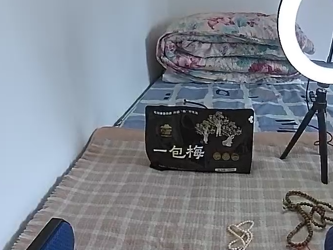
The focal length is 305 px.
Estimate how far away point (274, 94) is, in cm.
127.1
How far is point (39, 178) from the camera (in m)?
0.57
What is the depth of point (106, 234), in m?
0.49
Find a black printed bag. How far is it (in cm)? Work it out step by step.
Pixel: (200, 146)
Edge pixels: (144, 135), (252, 142)
Apparent size = √((252 - 144)² + (142 - 135)²) = 108 px
Real size ≈ 23.5 cm
Distance = focal length × real size / apparent size = 305 × 23.5 / 108 = 66.4 cm
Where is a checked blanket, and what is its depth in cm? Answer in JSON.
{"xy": [116, 220], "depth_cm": 51.7}
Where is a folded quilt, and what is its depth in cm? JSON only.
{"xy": [225, 47], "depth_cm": 137.2}
